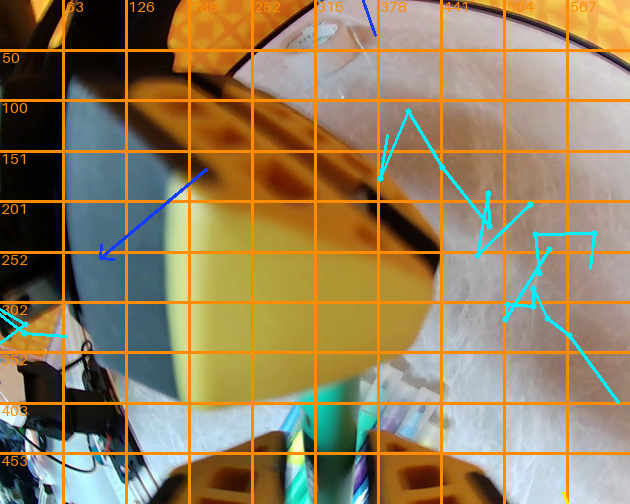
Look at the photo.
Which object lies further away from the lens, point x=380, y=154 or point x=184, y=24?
point x=184, y=24
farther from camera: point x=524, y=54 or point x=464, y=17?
point x=464, y=17
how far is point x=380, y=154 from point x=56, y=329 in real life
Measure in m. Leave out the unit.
0.666
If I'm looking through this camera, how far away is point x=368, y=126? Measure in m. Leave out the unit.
0.299
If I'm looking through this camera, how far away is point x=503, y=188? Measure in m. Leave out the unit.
0.221
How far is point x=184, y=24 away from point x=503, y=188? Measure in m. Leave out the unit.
0.535
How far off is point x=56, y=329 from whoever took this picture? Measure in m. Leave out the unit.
0.498
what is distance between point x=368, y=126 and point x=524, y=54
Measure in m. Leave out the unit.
0.213
